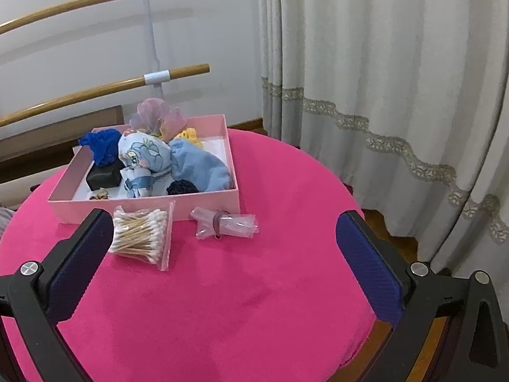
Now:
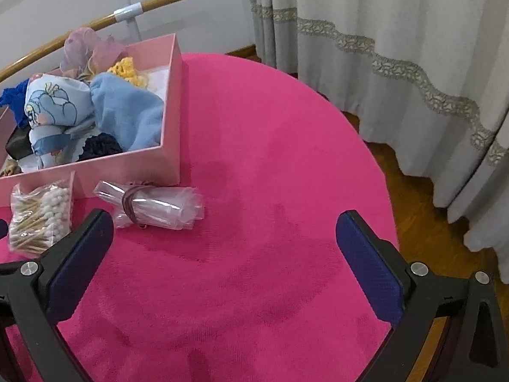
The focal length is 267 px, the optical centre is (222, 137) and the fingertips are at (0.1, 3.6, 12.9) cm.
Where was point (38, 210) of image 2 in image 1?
[143, 224]
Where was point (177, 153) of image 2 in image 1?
[238, 196]
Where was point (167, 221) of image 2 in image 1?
[245, 232]
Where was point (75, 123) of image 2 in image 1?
[160, 169]
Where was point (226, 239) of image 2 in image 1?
[272, 249]
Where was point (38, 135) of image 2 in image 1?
[137, 174]
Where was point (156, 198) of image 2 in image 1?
[235, 219]
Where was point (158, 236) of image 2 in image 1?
[230, 244]
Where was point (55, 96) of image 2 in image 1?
[150, 149]
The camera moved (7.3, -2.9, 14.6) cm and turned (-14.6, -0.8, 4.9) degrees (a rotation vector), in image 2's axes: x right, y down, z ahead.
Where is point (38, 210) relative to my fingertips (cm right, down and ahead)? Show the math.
In image 1: (143, 224)
Lens distortion: too large to triangulate
Depth by eye ≈ 18.0 cm
Right of the camera ≈ -15.7 cm
Down from the camera ≈ 6.3 cm
Offset = (right, down, depth) - fingertips = (-15.7, 6.3, 18.0) - (0.1, 3.6, 12.9) = (-15.8, 2.7, 5.1) cm
If I closed now, would that point be between the fingertips? no
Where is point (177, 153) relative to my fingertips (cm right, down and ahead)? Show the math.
In image 1: (238, 196)
Lens distortion: small
Corrected for the turn = (238, 196) rotated by (14.6, 0.8, -4.9) degrees = (243, 125)
Disparity in x = 243 - 177 = 66 px
Pixels from centre = 243 - 222 = 21 px
Depth = (focal length · move right - pixels from centre · move ahead) / disparity = (267 · 7.3 - 21 · 14.6) / 66 = (1949.1 - 306.6) / 66 = 1642.5 / 66 = 24.9 cm
Right of the camera = (x - centre x) · depth / focal length = (177 - 222) · 24.9 / 267 = -4.2 cm
Down from the camera = (y - centre y) · depth / focal length = (153 - 137) · 24.9 / 267 = 1.5 cm
Offset = (right, down, depth) - fingertips = (-4.2, 1.5, 24.9) - (0.1, 3.6, 12.9) = (-4.3, -2.1, 12.0) cm
If I closed now, would that point be between the fingertips? no
